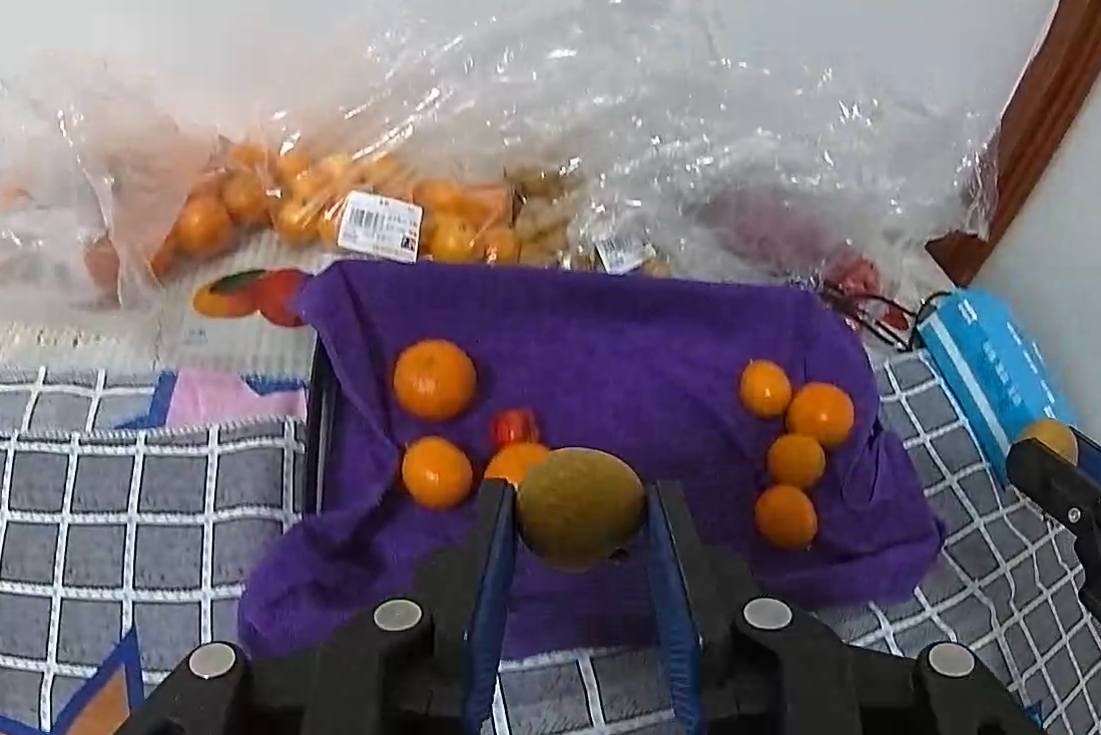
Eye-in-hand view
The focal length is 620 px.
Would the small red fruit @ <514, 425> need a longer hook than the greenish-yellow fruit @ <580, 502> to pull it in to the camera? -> Yes.
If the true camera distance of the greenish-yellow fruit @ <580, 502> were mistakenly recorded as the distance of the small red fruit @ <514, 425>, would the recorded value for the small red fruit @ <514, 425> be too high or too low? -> Too low.
